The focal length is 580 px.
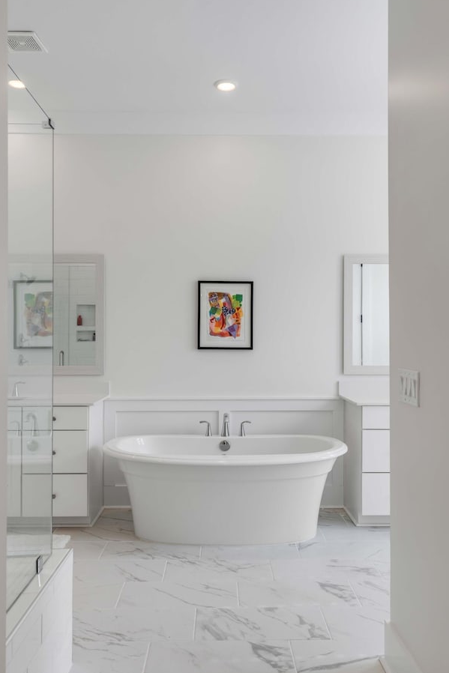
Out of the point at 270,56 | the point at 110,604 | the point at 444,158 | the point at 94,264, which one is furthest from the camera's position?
the point at 94,264

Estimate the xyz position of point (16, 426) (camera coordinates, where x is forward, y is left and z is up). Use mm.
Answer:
(1684, 605, -262)

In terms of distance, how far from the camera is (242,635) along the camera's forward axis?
2.42m

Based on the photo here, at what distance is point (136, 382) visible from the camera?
4.31 metres

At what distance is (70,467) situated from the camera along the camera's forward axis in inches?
149

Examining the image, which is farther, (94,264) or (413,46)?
(94,264)

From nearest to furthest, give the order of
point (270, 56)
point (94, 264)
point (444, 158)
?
point (444, 158) → point (270, 56) → point (94, 264)

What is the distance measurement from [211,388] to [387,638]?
2.42 m

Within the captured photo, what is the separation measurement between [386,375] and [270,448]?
3.37 feet

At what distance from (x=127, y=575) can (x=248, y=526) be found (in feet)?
2.59

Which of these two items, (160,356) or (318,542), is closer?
(318,542)

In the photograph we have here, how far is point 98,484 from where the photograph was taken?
411cm

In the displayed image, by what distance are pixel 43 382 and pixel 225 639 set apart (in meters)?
1.33

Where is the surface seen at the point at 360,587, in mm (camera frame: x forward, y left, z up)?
(2911, -689, -1266)

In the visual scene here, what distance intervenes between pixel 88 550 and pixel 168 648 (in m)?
1.26

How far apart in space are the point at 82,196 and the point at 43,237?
2.51m

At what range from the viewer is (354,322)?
4.33 meters

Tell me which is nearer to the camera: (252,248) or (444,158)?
(444,158)

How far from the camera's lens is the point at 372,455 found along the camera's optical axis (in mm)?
3805

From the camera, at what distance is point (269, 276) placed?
170 inches

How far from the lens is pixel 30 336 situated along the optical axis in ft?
5.97

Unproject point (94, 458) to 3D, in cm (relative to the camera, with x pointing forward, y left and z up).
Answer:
(401, 90, -84)

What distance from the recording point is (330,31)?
3051mm
